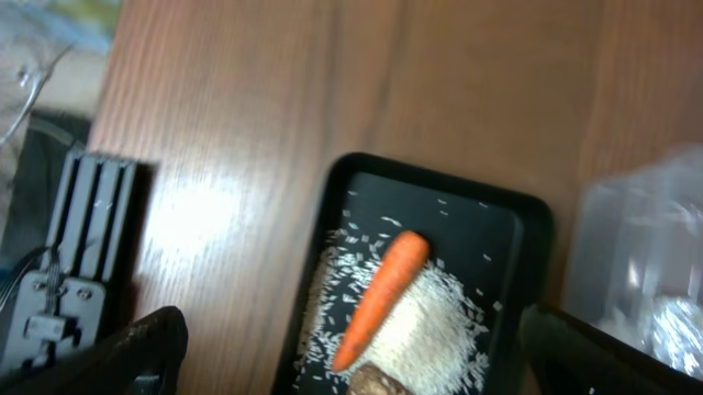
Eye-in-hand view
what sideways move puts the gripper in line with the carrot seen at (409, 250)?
Roughly 4.5 cm right.
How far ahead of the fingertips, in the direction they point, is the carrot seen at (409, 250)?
17.1 cm in the pointing direction.
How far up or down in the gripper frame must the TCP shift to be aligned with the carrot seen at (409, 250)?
Move the gripper 9.3 cm down.
